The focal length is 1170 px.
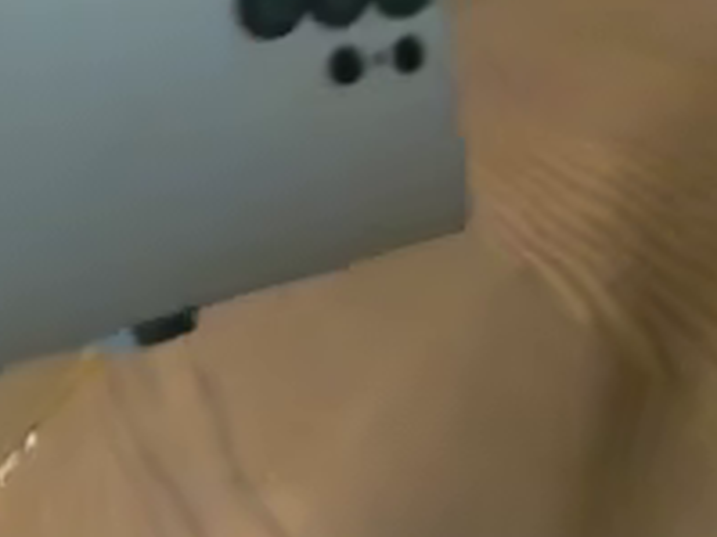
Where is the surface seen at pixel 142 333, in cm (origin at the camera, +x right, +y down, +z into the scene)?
(-4.7, 1.4, 25.6)

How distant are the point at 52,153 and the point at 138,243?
1.03 inches

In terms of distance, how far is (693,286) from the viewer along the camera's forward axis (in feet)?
1.67

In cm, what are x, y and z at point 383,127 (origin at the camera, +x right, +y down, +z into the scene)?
(0.6, -3.3, 27.1)

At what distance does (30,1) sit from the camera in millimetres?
224

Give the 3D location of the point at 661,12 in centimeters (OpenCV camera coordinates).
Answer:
(17.1, -14.5, 65.8)

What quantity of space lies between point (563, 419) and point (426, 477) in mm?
78

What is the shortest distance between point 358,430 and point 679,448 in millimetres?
208

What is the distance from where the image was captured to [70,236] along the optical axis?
0.23 m

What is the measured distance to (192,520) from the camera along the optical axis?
0.69 m

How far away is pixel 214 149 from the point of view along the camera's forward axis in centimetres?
24.9

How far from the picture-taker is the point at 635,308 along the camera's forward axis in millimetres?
524

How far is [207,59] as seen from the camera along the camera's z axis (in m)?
0.25

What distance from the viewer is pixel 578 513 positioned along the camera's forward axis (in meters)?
0.48

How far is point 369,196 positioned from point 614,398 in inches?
10.40

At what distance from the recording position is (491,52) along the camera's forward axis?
78.5 cm

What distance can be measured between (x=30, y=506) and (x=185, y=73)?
70.0 cm
